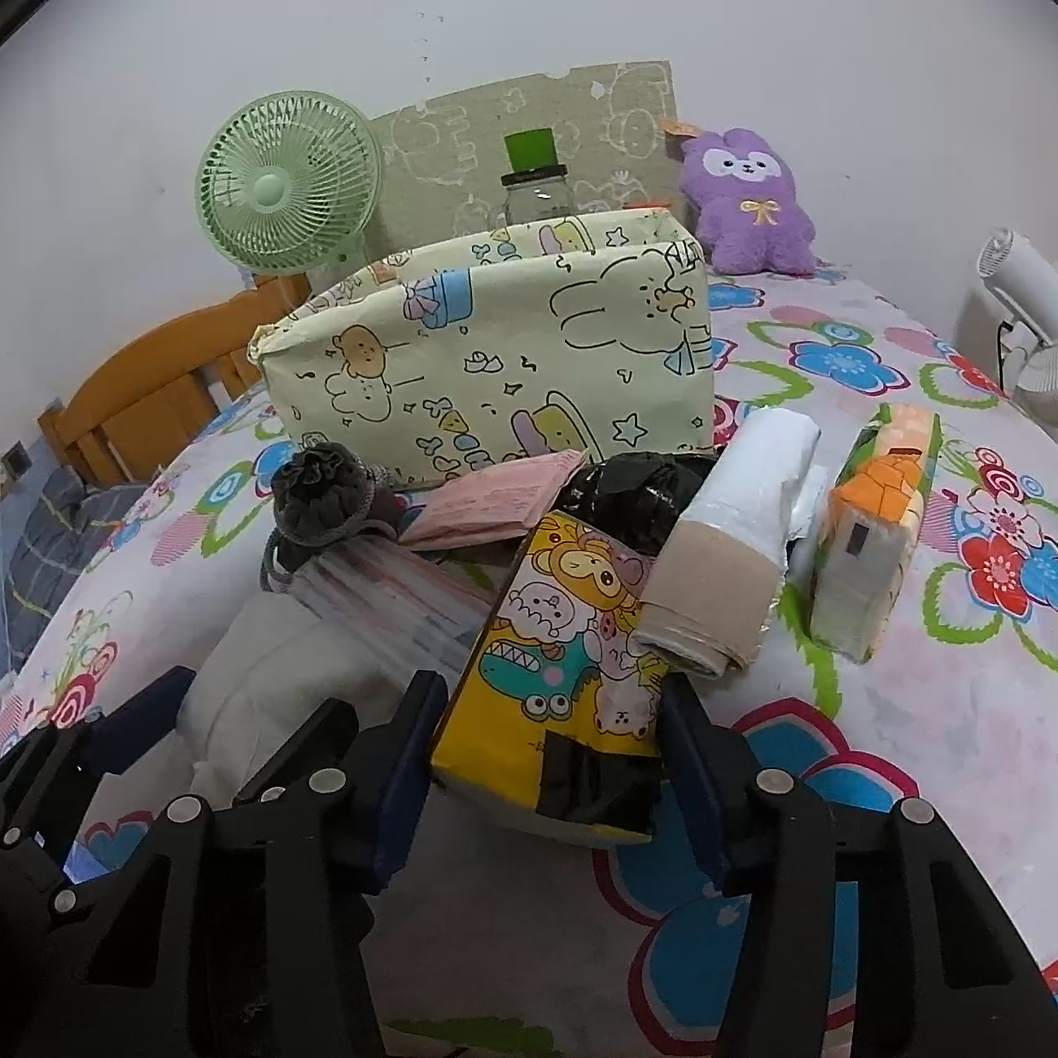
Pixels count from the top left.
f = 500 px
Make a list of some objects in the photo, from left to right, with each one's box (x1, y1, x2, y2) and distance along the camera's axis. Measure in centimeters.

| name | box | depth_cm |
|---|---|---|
| cream fabric storage box | [250, 208, 713, 483] | 18.6 |
| pink packet | [399, 450, 586, 550] | 16.9 |
| glass jar | [501, 164, 576, 224] | 42.4 |
| black plastic bag | [555, 452, 717, 557] | 15.4 |
| white plastic bag roll | [636, 409, 820, 677] | 11.5 |
| purple plush toy | [680, 129, 816, 276] | 40.9 |

